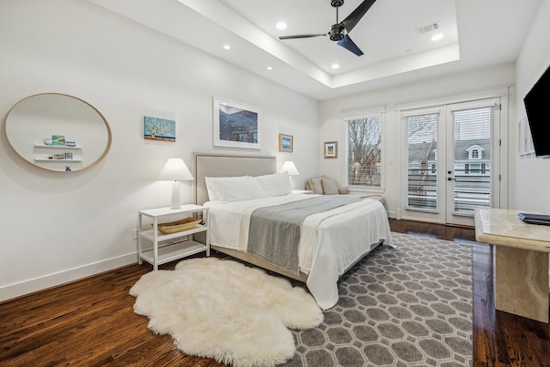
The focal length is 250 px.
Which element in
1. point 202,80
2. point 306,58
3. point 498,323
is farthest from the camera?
point 306,58

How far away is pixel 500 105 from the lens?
4.14 meters

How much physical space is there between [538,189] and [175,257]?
406 cm

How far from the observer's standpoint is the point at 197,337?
1655mm

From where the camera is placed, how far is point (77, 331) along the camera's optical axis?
182 cm

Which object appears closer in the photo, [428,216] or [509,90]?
[509,90]

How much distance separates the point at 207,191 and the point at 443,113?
4.61 m

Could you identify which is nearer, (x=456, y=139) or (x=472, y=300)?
(x=472, y=300)

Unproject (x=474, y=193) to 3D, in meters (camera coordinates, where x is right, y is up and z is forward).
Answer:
(3.66, -0.18, 4.43)

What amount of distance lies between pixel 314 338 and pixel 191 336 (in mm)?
813

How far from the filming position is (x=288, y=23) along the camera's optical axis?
343 centimetres

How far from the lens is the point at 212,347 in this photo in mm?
1568

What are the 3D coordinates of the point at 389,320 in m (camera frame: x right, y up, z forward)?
(0.86, -1.03, 1.86)

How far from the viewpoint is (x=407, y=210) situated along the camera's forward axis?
5.20 metres

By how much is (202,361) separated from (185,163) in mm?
2570

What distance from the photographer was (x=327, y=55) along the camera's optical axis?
4353 mm

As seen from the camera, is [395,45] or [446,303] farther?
[395,45]

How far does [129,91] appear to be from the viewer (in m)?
2.94

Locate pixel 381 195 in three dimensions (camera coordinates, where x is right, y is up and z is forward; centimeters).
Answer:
(240, -26, 549)

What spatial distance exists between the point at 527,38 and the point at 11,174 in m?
5.93

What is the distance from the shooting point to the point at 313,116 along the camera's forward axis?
619 cm

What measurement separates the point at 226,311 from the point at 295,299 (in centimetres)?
56

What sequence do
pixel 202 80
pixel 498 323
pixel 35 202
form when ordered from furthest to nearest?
1. pixel 202 80
2. pixel 35 202
3. pixel 498 323
